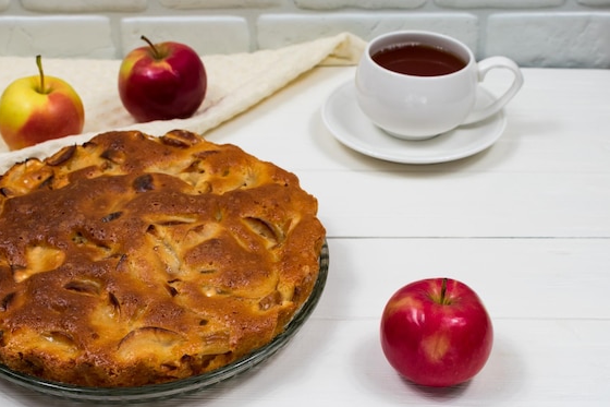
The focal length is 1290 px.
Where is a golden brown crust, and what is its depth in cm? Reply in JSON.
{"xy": [132, 261], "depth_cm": 87.9}
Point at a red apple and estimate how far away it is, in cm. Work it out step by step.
Location: (436, 332)
Opposite edges: (383, 311), (488, 354)
Apparent size = √((488 - 383)² + (354 - 311)²) = 113 px
Real size ≈ 7.3 cm
Distance = focal length × real size / apparent size = 1290 × 7.3 / 113 = 83.3 cm
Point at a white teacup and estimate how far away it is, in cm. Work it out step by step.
Location: (425, 83)
Opposite edges: (355, 81), (521, 85)
Apparent size = √((521 - 355)² + (85 - 81)²) = 166 px
Real size ≈ 13.6 cm
Distance = focal length × real size / apparent size = 1290 × 13.6 / 166 = 105.7 cm
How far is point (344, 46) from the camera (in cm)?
120.8
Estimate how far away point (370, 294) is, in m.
0.93
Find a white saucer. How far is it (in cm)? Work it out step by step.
Location: (400, 148)
Opposite edges: (326, 124), (493, 142)
Apparent size = √((493 - 326)² + (142 - 124)²) = 168 px
Real size ≈ 14.3 cm
Distance = focal length × real size / apparent size = 1290 × 14.3 / 168 = 109.8 cm
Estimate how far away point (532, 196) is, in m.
1.03
